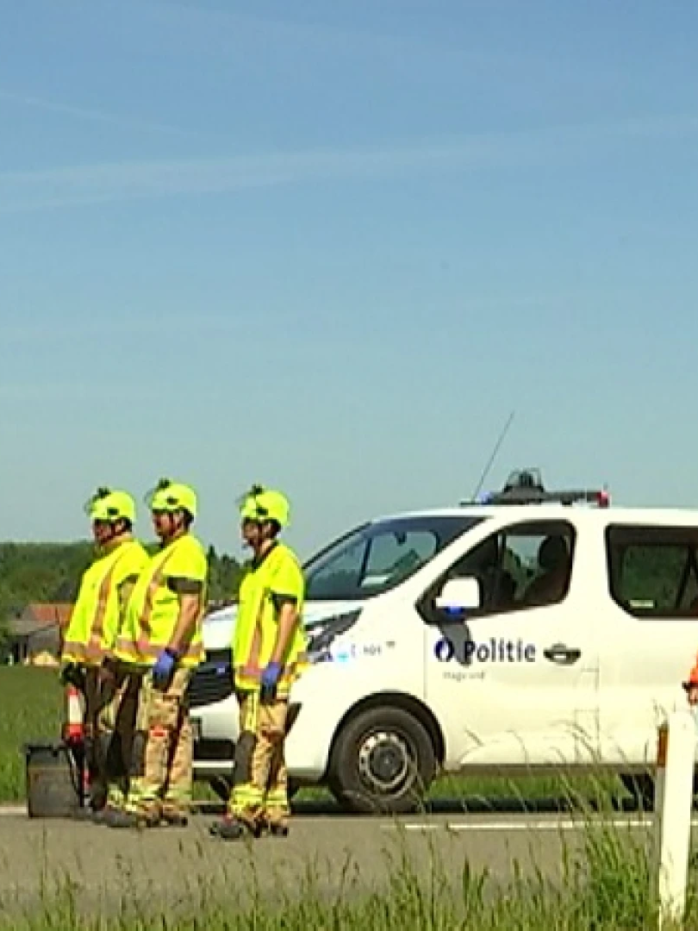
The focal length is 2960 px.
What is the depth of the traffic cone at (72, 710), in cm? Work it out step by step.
Edges: (73, 684), (73, 743)
True size ≈ 35.0 cm
Apparent size = 743 - 684 = 59 px
Distance from the camera = focal length * true size / apparent size = 2960 * 35.0 / 59 = 1755.9 cm
